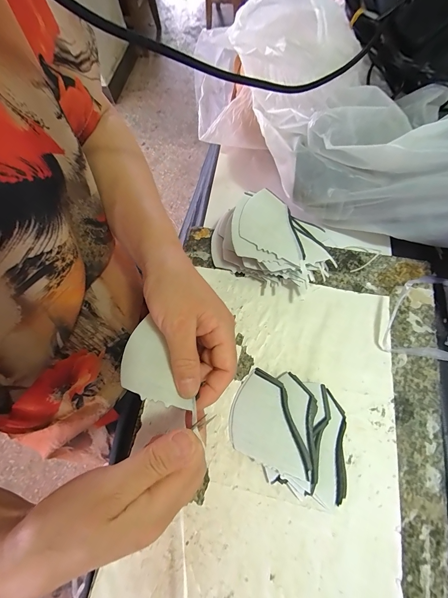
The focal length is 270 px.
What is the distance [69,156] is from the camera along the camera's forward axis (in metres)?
0.23

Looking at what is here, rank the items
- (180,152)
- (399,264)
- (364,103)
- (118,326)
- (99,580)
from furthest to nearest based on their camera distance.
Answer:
(180,152) > (118,326) > (399,264) > (364,103) > (99,580)

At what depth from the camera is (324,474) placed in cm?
24.1

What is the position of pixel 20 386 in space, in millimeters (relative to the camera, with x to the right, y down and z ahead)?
(-200, 86, 262)

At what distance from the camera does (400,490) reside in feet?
0.80

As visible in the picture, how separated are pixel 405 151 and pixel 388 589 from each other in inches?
14.97

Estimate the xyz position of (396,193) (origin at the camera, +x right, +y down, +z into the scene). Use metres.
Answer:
(0.185, -0.113, 0.285)

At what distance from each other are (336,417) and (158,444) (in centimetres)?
17.4

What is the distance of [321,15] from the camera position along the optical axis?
0.27m

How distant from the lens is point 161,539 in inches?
9.32

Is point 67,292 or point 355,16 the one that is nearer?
point 67,292

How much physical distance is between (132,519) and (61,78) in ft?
1.08

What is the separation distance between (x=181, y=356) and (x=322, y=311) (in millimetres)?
174

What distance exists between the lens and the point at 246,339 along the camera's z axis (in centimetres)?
29.8

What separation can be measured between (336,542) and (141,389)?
21.6cm

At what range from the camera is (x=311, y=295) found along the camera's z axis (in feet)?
1.02

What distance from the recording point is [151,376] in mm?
226

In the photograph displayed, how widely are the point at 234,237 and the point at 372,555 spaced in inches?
12.31

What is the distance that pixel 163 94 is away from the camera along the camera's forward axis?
5.201 ft

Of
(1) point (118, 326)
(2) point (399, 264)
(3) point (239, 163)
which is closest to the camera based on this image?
(2) point (399, 264)

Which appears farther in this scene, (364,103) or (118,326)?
(118,326)

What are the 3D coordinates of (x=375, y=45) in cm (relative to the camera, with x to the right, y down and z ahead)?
(16.0, -26.8, 28.2)

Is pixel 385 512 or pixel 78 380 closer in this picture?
pixel 385 512
